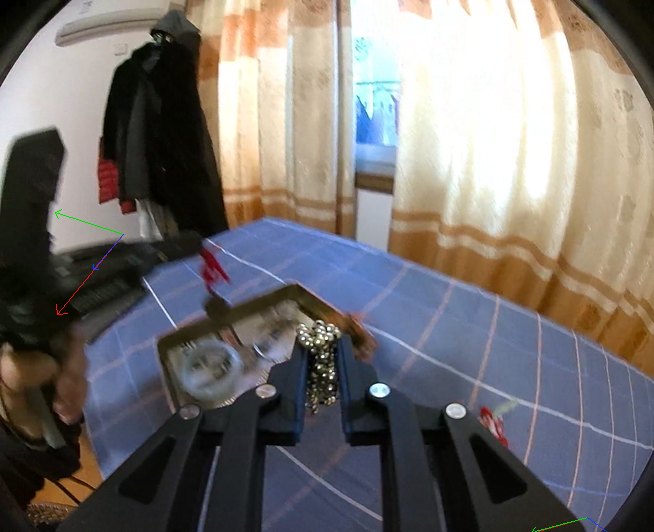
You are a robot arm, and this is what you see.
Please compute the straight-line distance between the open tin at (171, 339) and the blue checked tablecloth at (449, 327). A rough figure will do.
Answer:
The open tin at (171, 339) and the blue checked tablecloth at (449, 327) are 35 cm apart.
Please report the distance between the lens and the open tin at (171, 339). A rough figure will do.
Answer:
The camera is separated from the open tin at (171, 339) by 25 cm.
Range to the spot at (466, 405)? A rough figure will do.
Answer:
The distance from the camera to the spot at (466, 405) is 20 cm.
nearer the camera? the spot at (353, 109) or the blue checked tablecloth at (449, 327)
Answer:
Looking at the spot at (353, 109) and the blue checked tablecloth at (449, 327), the camera sits closer to the blue checked tablecloth at (449, 327).
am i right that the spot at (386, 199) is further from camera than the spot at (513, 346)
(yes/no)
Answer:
Yes
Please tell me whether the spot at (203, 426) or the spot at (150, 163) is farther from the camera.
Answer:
Out of the spot at (203, 426) and the spot at (150, 163), the one further from the camera is the spot at (150, 163).
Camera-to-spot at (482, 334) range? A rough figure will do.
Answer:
The distance between the lens and the spot at (482, 334) is 29 cm.
